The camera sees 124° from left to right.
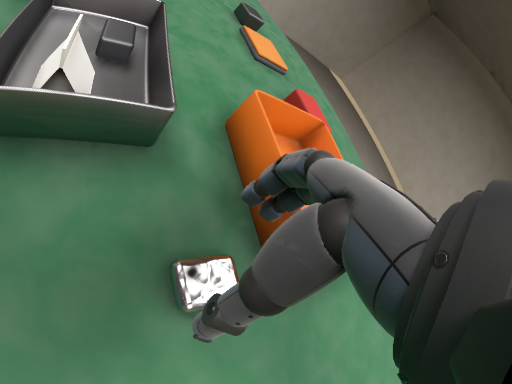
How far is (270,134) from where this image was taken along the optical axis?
0.706 feet

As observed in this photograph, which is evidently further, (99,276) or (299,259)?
(99,276)

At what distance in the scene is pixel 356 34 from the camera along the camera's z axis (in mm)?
5298

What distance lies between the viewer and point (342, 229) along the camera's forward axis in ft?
0.219

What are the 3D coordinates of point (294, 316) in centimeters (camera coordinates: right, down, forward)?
(3.8, 12.4, 21.0)

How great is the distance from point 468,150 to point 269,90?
6.790 metres

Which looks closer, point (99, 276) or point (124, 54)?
point (99, 276)

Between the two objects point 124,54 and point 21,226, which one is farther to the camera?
point 124,54

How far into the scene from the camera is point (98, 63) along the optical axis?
0.178 meters

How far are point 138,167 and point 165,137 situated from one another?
0.046 m

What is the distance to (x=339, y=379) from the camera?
20.4 centimetres

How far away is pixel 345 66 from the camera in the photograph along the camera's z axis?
6543 millimetres

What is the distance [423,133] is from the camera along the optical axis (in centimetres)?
524.0

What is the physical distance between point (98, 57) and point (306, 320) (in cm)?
35.3

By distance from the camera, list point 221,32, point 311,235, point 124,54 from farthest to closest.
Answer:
point 221,32 → point 124,54 → point 311,235

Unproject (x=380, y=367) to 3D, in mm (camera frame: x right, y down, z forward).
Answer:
(197, 278, 264)

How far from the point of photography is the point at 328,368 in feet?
0.666

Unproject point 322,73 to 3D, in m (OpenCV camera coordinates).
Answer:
(1.688, -3.007, 5.315)

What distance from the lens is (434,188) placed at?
5.045 meters

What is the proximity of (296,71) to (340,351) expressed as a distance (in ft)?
2.137

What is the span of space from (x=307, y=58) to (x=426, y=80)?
11.918 ft

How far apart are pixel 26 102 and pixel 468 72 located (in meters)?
7.883

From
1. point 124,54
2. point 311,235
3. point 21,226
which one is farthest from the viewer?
point 124,54
